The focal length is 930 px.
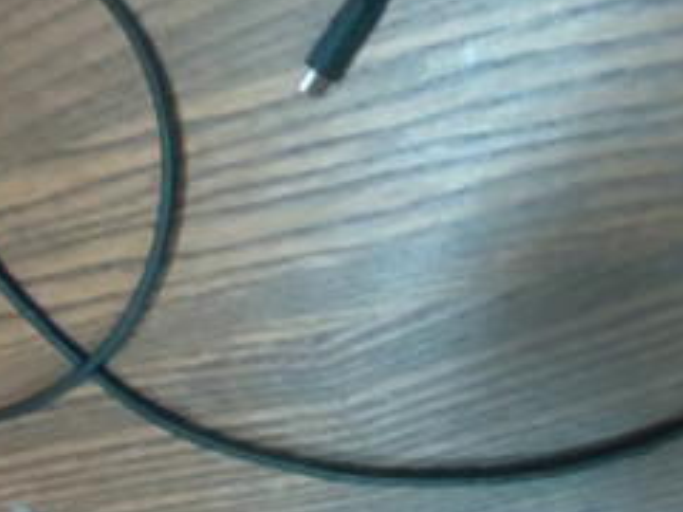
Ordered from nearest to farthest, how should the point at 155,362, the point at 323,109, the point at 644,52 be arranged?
the point at 644,52 → the point at 323,109 → the point at 155,362

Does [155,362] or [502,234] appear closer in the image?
[502,234]

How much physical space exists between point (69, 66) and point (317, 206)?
84mm

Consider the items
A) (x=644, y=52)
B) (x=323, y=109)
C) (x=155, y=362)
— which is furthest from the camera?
(x=155, y=362)

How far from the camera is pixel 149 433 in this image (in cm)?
27.9

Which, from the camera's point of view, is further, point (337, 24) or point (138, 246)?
point (138, 246)

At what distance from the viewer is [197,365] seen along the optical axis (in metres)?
0.273

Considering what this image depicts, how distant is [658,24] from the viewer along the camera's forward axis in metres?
0.230

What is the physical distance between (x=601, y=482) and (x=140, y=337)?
13.8 cm

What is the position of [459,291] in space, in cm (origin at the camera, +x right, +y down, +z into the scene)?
(3.2, 1.0, 25.1)

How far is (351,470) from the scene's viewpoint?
0.869 feet

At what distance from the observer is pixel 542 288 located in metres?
0.246

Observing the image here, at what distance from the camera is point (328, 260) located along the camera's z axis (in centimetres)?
25.9

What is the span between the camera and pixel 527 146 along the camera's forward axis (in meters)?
0.242

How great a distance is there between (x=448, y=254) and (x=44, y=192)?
0.122 metres

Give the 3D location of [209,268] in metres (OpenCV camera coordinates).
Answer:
(-0.038, 0.004, 0.268)

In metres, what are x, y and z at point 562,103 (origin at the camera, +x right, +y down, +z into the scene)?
(0.058, -0.040, 0.239)

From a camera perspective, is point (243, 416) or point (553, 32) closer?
point (553, 32)

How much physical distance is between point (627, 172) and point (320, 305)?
91mm

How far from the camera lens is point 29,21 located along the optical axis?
27.1 centimetres

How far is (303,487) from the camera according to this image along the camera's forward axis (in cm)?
27.0

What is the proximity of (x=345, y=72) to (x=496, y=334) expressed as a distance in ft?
0.269

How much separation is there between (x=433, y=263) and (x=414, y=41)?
6.0cm
